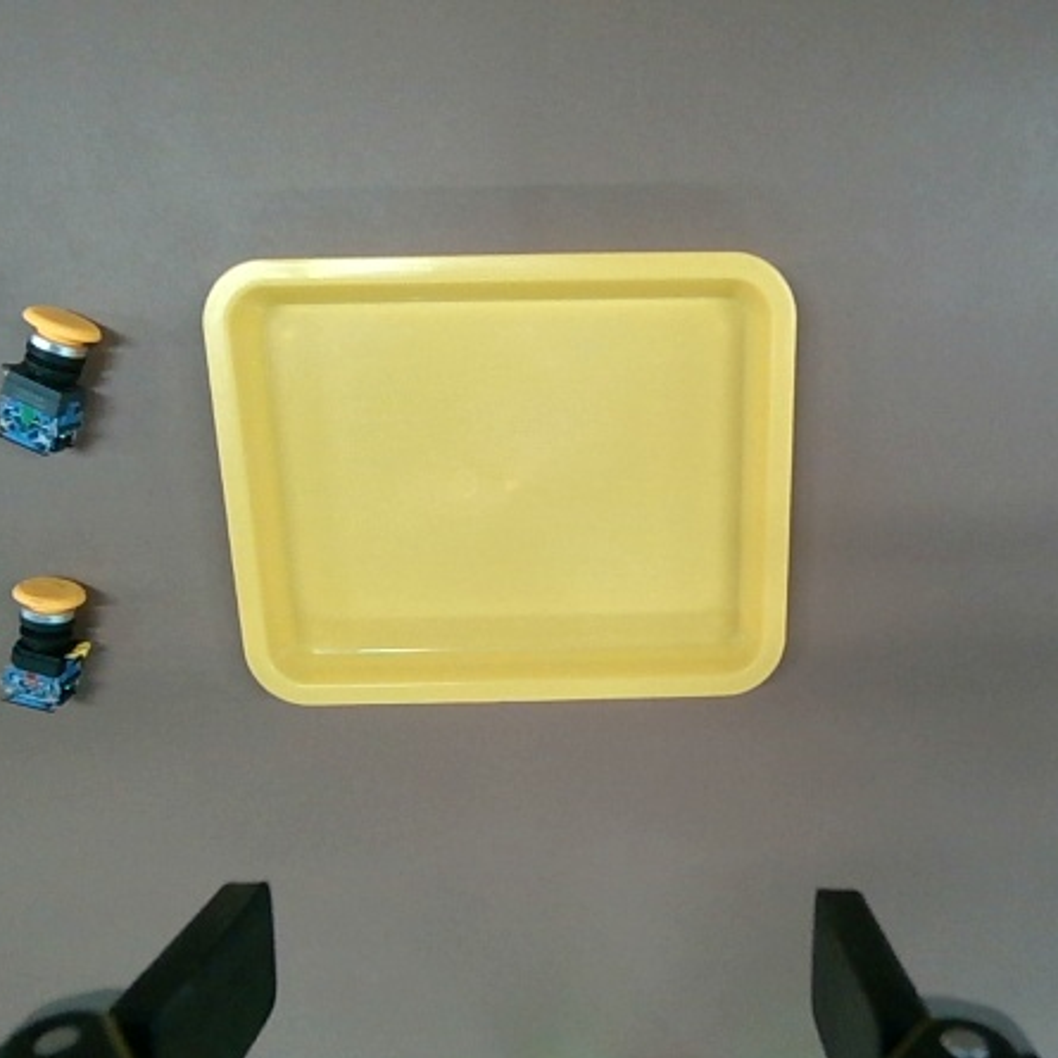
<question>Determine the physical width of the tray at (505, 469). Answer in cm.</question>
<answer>33.2 centimeters</answer>
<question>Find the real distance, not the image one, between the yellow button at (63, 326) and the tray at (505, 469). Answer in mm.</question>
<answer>258 millimeters</answer>
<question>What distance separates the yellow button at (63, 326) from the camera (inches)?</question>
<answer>20.0 inches</answer>
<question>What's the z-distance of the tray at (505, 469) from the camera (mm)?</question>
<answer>565 millimeters</answer>
